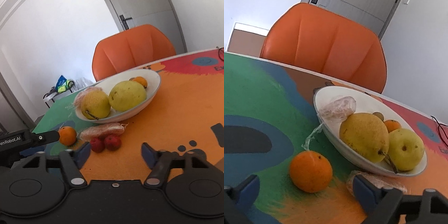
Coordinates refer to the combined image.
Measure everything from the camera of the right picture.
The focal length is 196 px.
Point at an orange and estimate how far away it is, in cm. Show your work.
Pixel: (311, 171)
Opposite edges: (291, 160), (329, 182)
Apparent size = √((329 - 291)² + (182 - 160)²) = 44 px
Real size ≈ 4.3 cm
Distance from the camera = focal length · real size / apparent size = 196 · 4.3 / 44 = 19.2 cm
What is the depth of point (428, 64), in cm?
113.1
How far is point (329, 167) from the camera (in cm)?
18.6
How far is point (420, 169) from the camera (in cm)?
23.7
